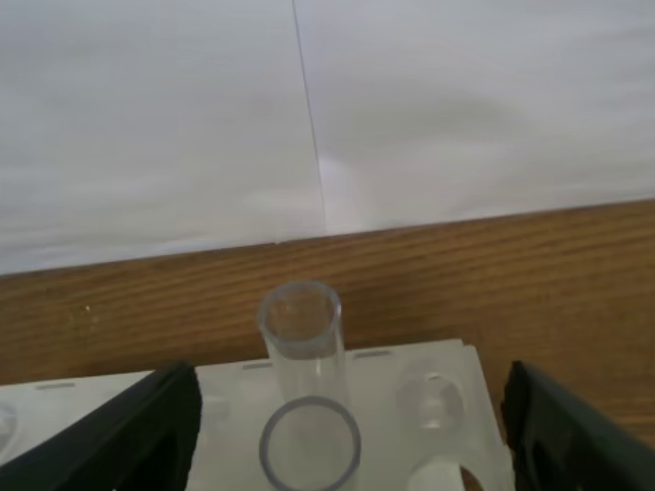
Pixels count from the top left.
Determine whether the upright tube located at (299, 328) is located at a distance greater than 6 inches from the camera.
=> yes
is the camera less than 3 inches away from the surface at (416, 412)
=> no
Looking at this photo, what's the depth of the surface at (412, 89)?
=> about 9.1 inches
